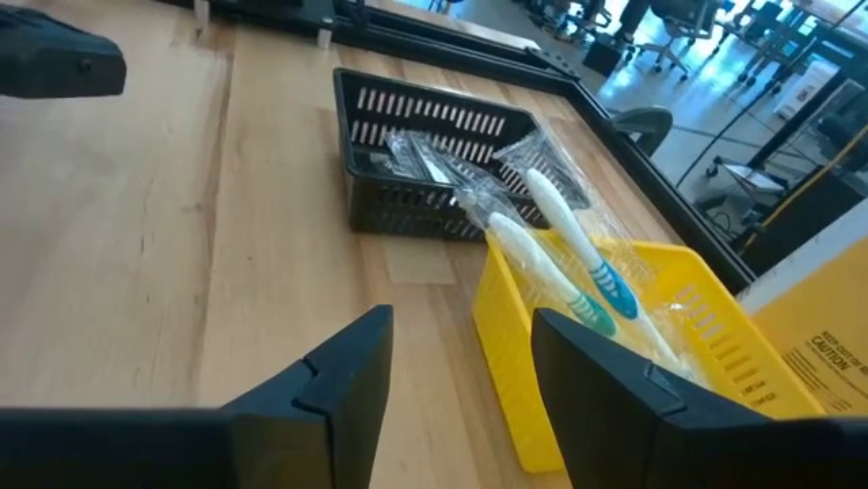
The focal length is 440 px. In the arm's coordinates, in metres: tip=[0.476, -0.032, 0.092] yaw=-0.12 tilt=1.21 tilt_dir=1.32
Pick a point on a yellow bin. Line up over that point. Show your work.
Yellow bin: at (510, 356)
Where the gripper would land: (373, 473)
Gap right in the picture ≈ 0.051 m
Gap up in the picture ≈ 0.046 m
Picture right, in the arm's axes = (cos(yaw), sin(yaw)) = (cos(-0.12), sin(-0.12)) = (0.993, -0.120)
Picture up, in the arm's axes = (-sin(yaw), cos(yaw)) = (0.120, 0.993)
Move = gap right * picture right + gap up * picture up = 0.051 * (0.993, -0.120) + 0.046 * (0.120, 0.993) = (0.056, 0.040) m
New position = tip + move = (0.476, -0.032) + (0.056, 0.040) = (0.532, 0.008) m
Length of the move = sqrt(0.056^2 + 0.040^2) = 0.069 m
Already lined up (within 0.02 m)? 0.069 >= 0.02, so no
